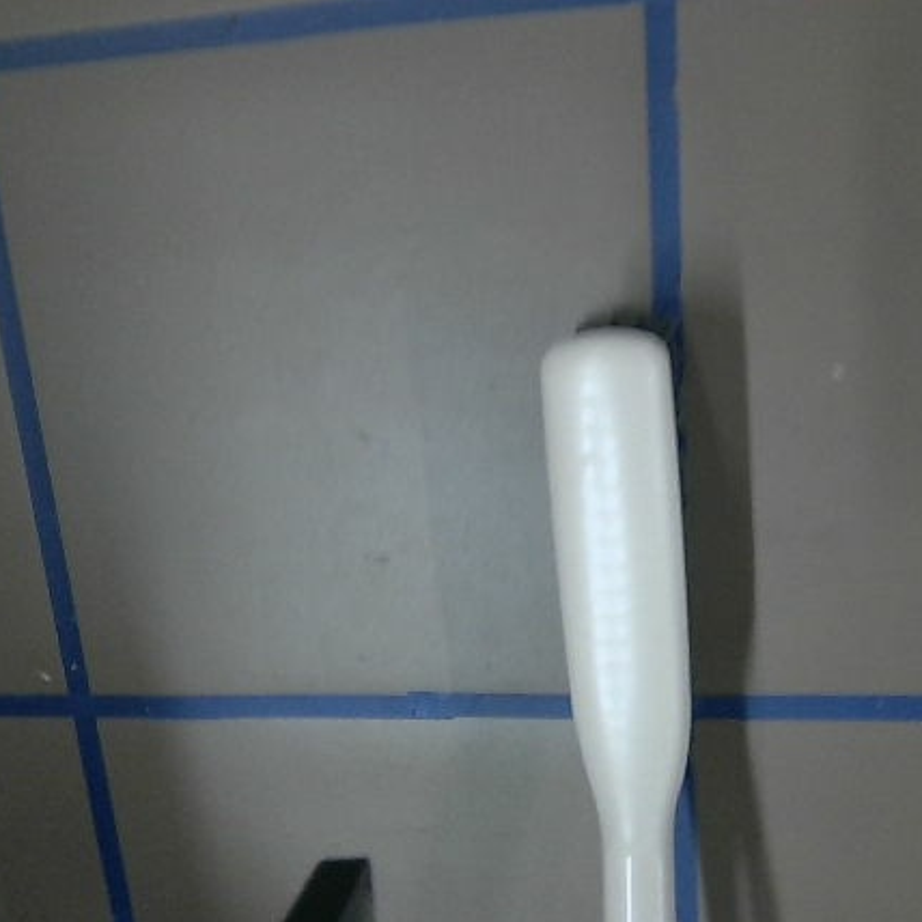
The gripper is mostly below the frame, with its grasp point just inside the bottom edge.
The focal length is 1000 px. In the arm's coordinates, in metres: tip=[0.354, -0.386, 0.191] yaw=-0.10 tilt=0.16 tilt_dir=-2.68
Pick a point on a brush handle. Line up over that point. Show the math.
Brush handle: pixel (608, 386)
Where the gripper would land: (712, 576)
Gap right in the image ≈ -0.027 m
Gap up in the image ≈ 0.071 m
Image right, in the arm's axes = (cos(yaw), sin(yaw)) = (cos(-0.10), sin(-0.10)) = (0.995, -0.100)
Image up, in the arm's axes = (-sin(yaw), cos(yaw)) = (0.100, 0.995)
Move = gap right × image right + gap up × image up = -0.027 × (0.995, -0.100) + 0.071 × (0.100, 0.995) = (-0.020, 0.073) m
Target = tip + move = (0.354, -0.386) + (-0.020, 0.073) = (0.334, -0.313) m
Distance to move = √((-0.020)² + 0.073²) = 0.076 m
Already lined up (within 0.02 m)? 0.076 ≥ 0.02, so no
